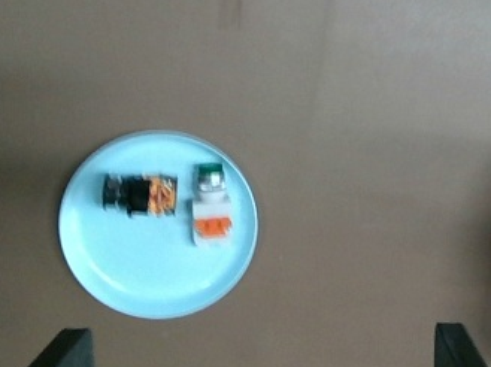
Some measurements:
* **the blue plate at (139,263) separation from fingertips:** 17.1 in
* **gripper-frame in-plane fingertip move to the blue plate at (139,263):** left by 6.0 in / down by 4.4 in
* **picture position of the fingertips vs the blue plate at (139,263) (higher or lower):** lower
